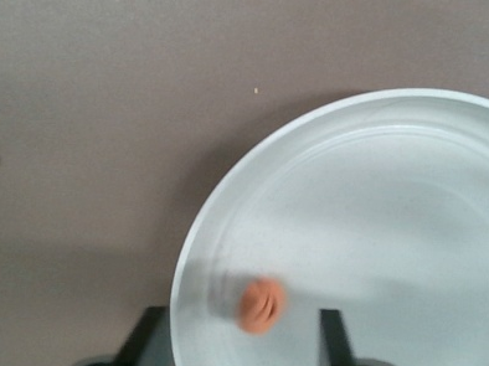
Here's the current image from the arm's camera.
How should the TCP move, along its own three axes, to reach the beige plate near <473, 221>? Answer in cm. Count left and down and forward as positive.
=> [-10.2, -2.5, +6.0]
